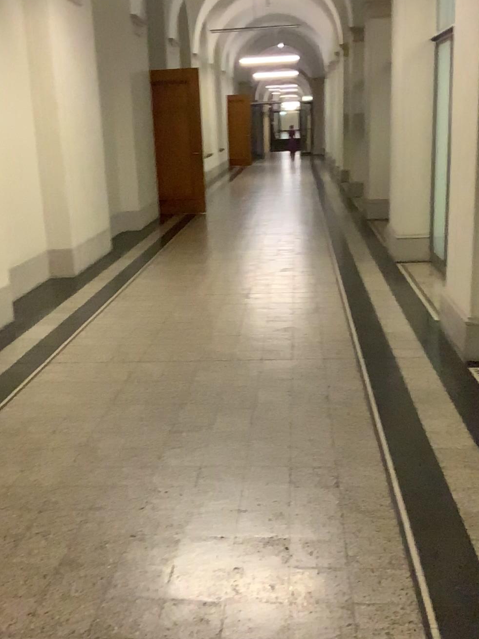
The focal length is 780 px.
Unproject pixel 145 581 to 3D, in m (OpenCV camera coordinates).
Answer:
(-0.32, 0.88, 2.61)

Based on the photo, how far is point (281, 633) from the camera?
2.33m

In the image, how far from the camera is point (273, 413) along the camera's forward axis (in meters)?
4.10

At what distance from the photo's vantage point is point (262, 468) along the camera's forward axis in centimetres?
346

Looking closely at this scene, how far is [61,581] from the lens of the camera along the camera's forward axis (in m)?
2.63

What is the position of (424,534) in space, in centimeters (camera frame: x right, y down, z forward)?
(67, 78, 285)

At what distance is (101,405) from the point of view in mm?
4295

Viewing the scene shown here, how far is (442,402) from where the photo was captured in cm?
416

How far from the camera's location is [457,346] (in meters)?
4.93

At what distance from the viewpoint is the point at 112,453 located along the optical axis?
3.66m

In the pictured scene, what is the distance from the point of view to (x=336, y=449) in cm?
362

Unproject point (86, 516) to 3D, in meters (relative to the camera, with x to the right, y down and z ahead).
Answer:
(-0.60, 0.78, 3.07)
